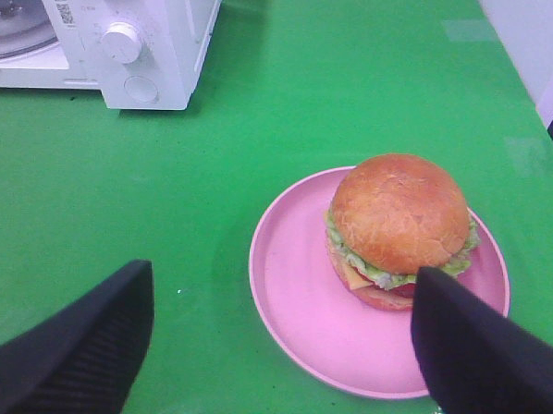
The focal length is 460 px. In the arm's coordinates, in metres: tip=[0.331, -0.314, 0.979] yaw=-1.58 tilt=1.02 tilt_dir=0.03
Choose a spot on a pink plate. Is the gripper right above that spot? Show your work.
Pink plate: pixel (297, 294)
Where the gripper would land: below the image
Error right in the image ≈ -0.003 m
Error up in the image ≈ 0.097 m
Image right, in the arm's axes = (cos(yaw), sin(yaw)) = (cos(-1.58), sin(-1.58)) = (-0.009, -1.000)
Image up, in the arm's axes = (-sin(yaw), cos(yaw)) = (1.000, -0.009)
Move = error right * image right + error up * image up = -0.003 * (-0.009, -1.000) + 0.097 * (1.000, -0.009) = (0.097, 0.002) m
Goal = tip + move = (0.331, -0.314) + (0.097, 0.002) = (0.428, -0.312) m
Length of the move = sqrt(0.097^2 + 0.002^2) = 0.097 m
Lined up (within 0.02 m)? 0.097 >= 0.02, so no
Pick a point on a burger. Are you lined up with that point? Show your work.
Burger: pixel (399, 214)
Where the gripper would land: below the image
Error right in the image ≈ 0.067 m
Error up in the image ≈ 0.114 m
Image right, in the arm's axes = (cos(yaw), sin(yaw)) = (cos(-1.58), sin(-1.58)) = (-0.009, -1.000)
Image up, in the arm's axes = (-sin(yaw), cos(yaw)) = (1.000, -0.009)
Move = error right * image right + error up * image up = 0.067 * (-0.009, -1.000) + 0.114 * (1.000, -0.009) = (0.113, -0.068) m
Goal = tip + move = (0.331, -0.314) + (0.113, -0.068) = (0.444, -0.382) m
Length of the move = sqrt(0.113^2 + (-0.068)^2) = 0.132 m
Lined up (within 0.02 m)? 0.132 >= 0.02, so no
